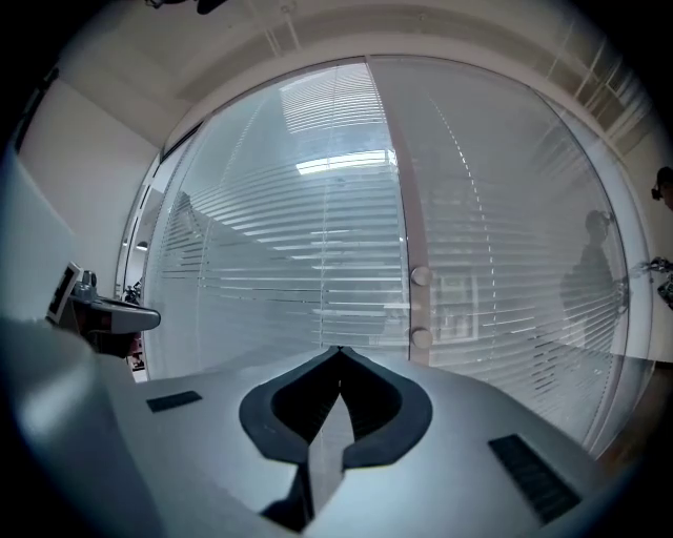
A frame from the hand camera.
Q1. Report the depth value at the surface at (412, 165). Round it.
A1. roughly 27 centimeters

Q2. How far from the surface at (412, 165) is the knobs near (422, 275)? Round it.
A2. roughly 23 centimeters

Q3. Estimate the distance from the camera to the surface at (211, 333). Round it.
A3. roughly 32 centimeters

